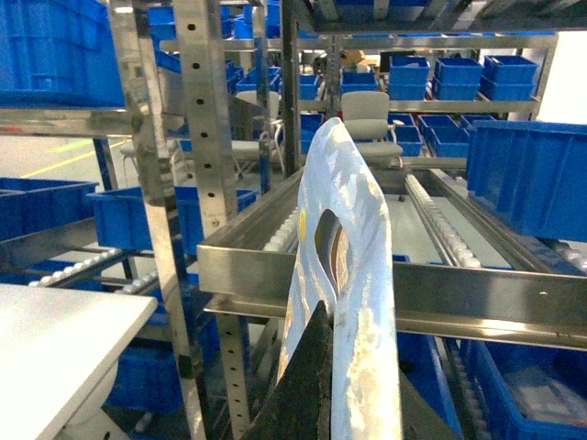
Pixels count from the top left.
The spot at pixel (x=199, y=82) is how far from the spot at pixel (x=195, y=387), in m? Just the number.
0.581
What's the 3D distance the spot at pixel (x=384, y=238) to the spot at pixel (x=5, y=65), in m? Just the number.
0.705
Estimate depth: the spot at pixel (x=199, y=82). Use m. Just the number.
0.531
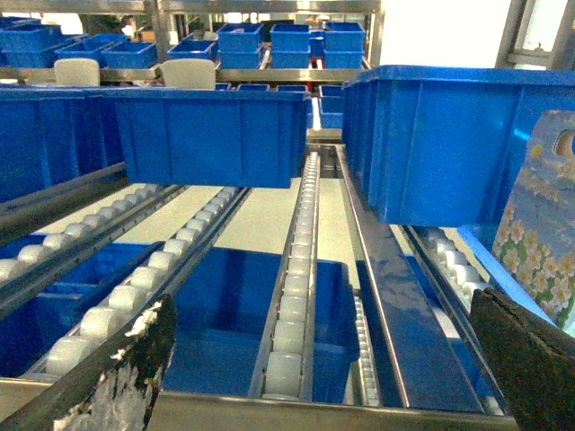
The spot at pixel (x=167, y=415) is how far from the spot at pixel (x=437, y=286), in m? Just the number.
0.303
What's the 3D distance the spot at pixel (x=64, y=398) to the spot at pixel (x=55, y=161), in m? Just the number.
0.641
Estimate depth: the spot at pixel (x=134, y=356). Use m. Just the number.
0.077
